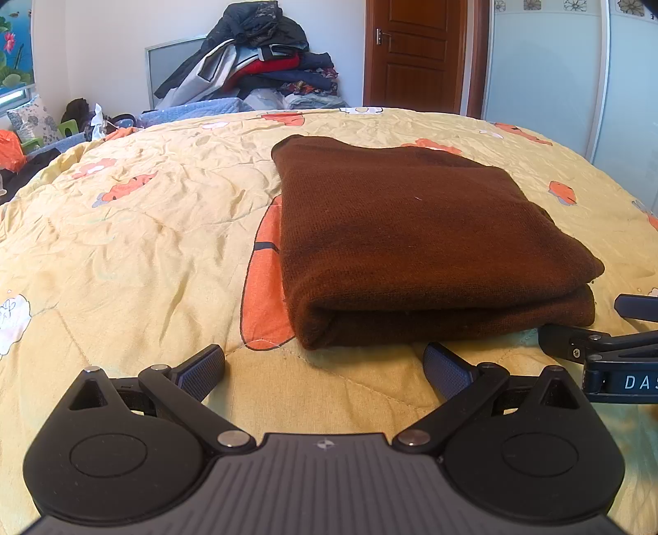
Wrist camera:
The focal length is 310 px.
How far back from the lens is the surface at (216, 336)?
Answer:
15.6 cm
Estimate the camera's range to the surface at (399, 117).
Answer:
59.4 cm
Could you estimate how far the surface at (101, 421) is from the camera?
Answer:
5.3 cm
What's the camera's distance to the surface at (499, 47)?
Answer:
97.2 cm
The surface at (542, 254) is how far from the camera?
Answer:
15.2 cm
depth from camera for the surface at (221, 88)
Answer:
154.7 cm
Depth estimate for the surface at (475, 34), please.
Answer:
106.4 cm
